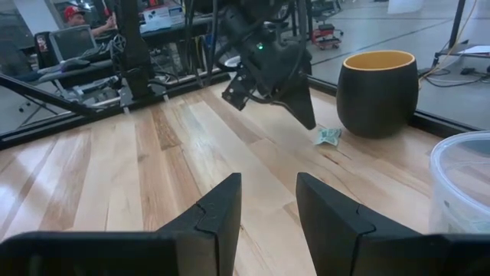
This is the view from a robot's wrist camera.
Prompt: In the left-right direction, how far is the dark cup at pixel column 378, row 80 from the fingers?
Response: Right: 6.1 inches.

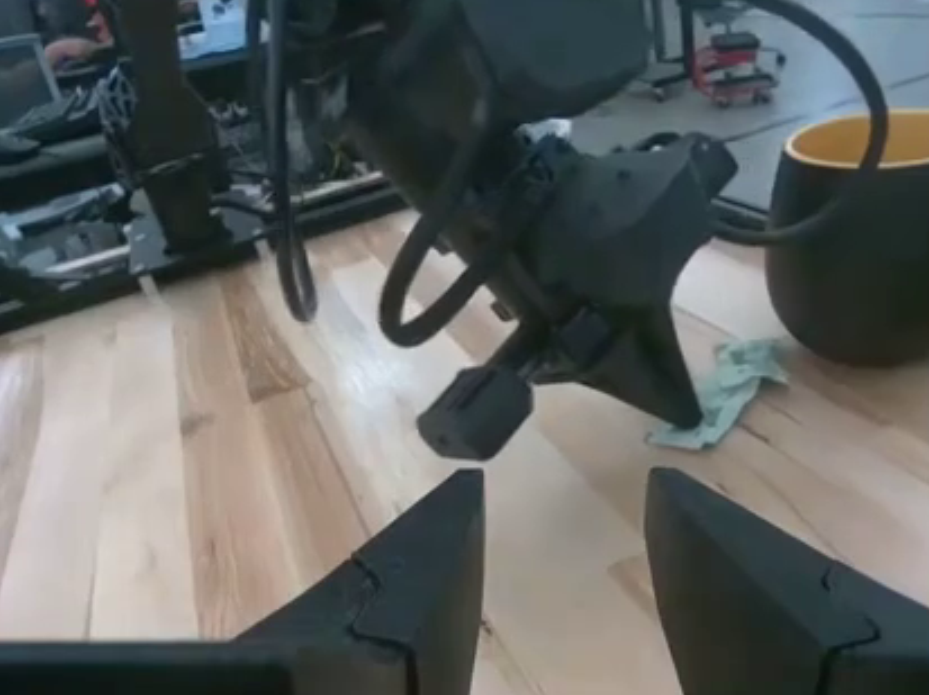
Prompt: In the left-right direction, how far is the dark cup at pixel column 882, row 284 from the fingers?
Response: Right: 6.3 inches.

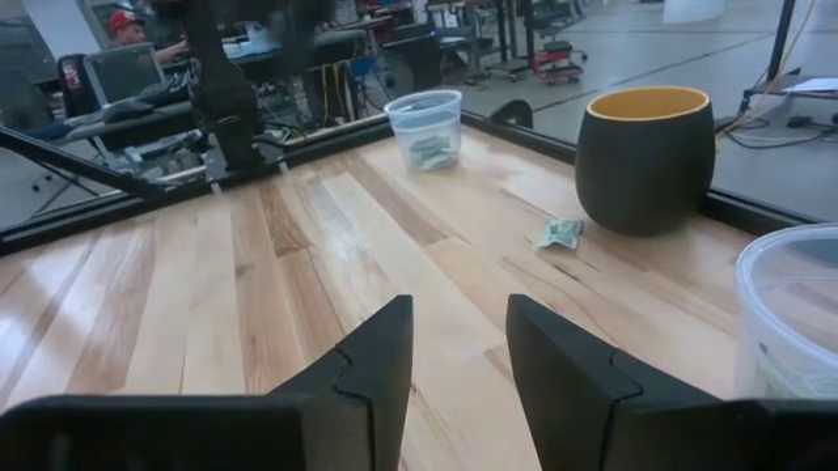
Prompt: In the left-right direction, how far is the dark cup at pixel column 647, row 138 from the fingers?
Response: Right: 6.1 inches.

